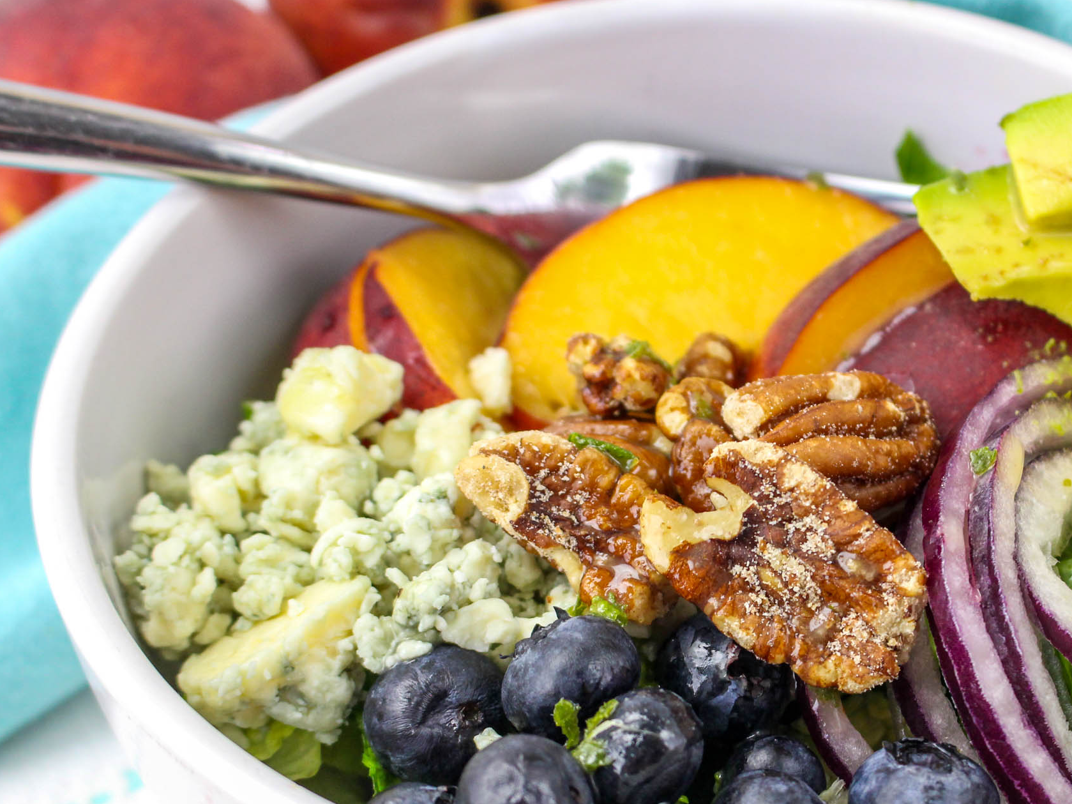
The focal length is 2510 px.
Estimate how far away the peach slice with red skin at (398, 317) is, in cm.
34.5
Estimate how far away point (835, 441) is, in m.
0.309
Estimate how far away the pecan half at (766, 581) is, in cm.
29.7
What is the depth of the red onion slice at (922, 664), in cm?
29.7
